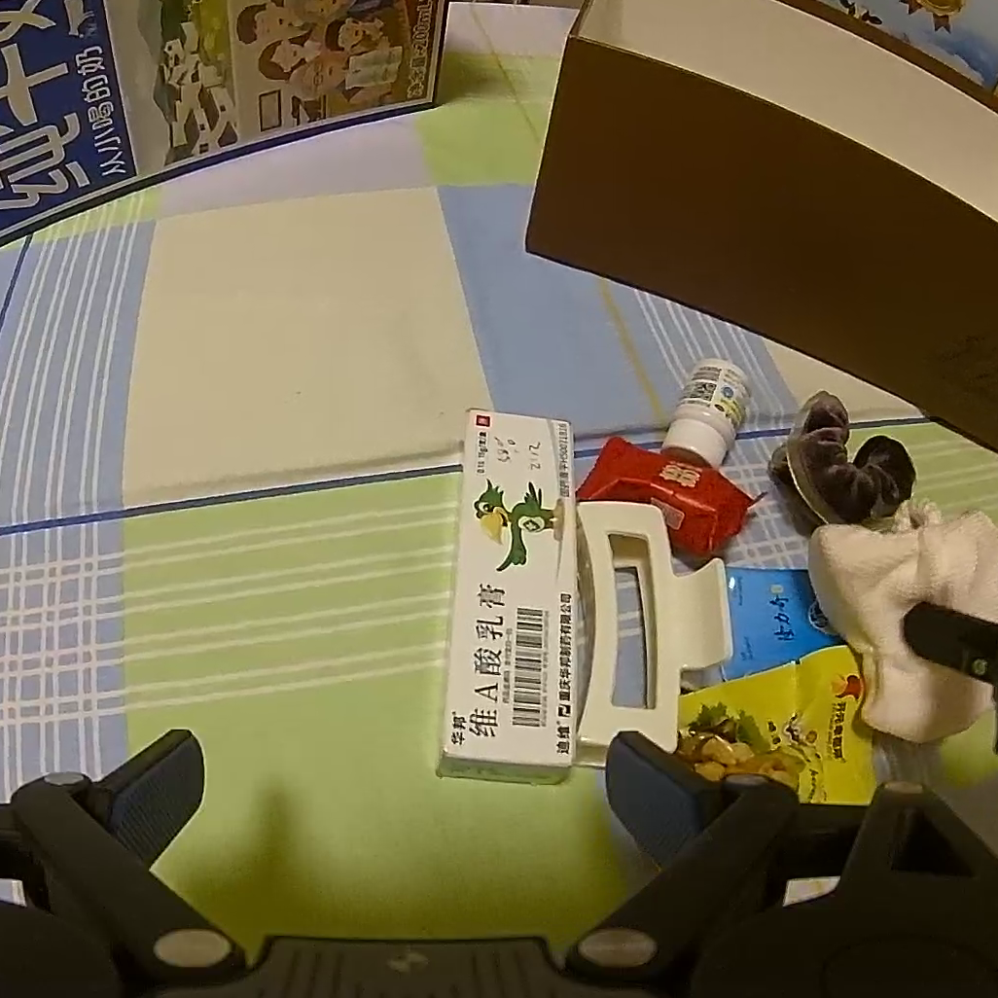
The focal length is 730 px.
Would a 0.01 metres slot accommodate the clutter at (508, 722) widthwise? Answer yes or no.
no
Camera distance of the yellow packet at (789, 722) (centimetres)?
Its depth is about 22.1 centimetres.
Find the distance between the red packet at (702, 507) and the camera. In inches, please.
9.3 inches.
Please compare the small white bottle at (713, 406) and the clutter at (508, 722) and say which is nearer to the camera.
Should be the clutter.
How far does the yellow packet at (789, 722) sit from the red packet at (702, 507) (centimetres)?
That's roughly 8.0 centimetres.
